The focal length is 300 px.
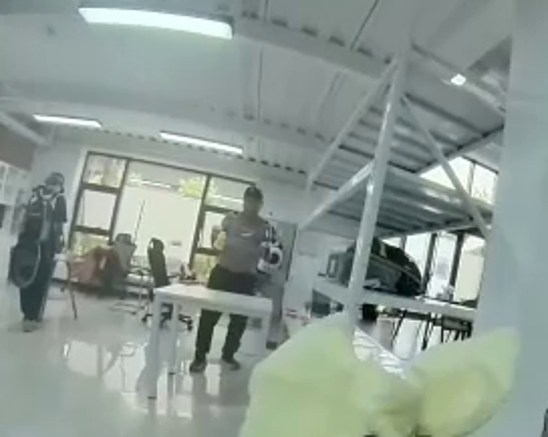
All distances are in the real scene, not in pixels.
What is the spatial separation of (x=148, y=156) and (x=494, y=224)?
5381mm

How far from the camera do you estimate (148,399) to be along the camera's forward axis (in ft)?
6.534

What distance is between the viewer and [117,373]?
2342 millimetres

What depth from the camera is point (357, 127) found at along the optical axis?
1665 millimetres

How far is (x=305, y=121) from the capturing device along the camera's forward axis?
4.133m

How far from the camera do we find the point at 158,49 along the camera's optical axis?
10.495 ft

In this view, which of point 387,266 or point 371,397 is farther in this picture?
point 387,266

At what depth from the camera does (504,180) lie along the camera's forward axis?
855 mm

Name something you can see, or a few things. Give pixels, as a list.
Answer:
- cloth [365, 381]

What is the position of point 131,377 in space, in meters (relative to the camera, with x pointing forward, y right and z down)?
(2.312, -1.219, 1.188)

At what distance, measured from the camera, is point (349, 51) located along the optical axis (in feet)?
8.141

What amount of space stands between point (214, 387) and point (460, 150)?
2459mm

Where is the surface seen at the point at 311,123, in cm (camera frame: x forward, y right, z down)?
(413.2, 44.9, -126.7)

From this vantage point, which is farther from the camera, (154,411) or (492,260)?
(154,411)

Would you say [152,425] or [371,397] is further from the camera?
[152,425]

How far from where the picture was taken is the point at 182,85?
3865 mm

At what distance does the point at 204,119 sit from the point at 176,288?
2.742 m

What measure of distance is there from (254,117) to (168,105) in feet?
3.862
